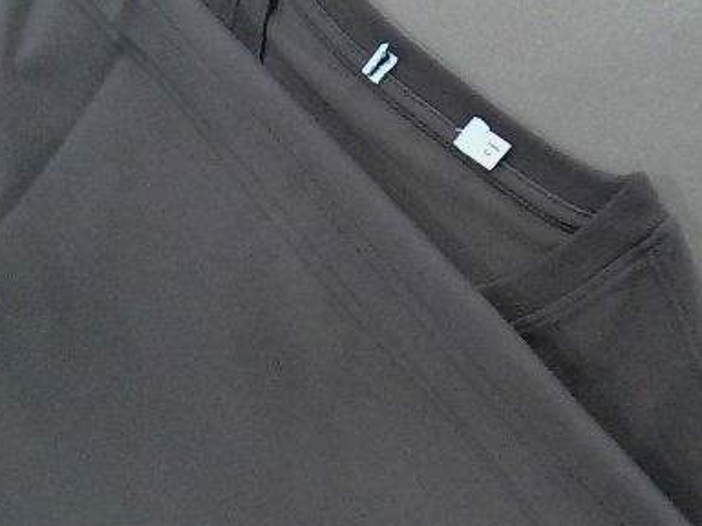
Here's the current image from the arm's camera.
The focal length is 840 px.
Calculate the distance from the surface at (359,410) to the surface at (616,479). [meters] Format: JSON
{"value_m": 0.100}

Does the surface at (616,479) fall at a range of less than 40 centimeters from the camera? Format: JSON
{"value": true}

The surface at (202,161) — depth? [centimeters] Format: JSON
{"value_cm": 35.7}

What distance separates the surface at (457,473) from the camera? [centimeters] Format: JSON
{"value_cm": 30.1}

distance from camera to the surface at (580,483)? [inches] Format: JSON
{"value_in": 10.9}

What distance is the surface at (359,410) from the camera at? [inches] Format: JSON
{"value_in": 12.6}

